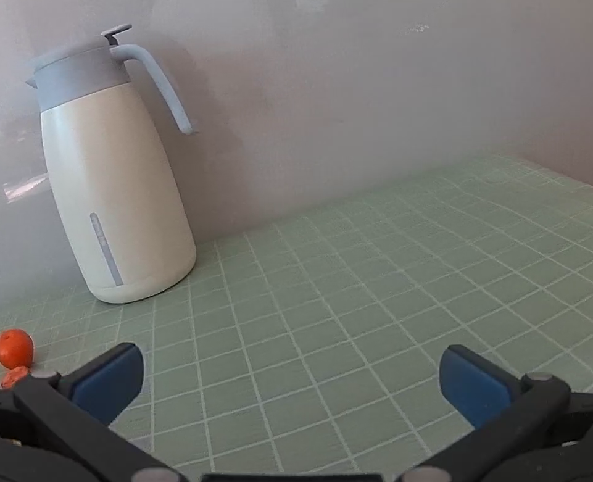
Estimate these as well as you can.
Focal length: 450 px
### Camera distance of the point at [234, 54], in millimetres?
approx. 510 millimetres

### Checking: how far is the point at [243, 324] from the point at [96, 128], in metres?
approx. 0.226 metres

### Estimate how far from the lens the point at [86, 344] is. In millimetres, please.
approx. 390 millimetres

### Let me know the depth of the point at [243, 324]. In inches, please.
approx. 14.6 inches

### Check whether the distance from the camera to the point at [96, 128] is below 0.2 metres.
no

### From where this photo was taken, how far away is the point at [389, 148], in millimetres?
approx. 590 millimetres

